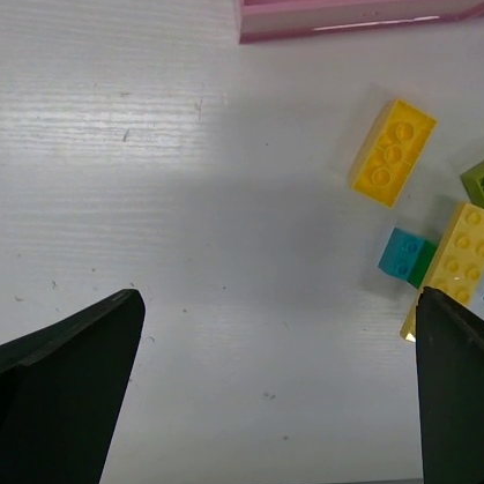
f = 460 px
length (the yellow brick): 62 mm
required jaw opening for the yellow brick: 36 mm
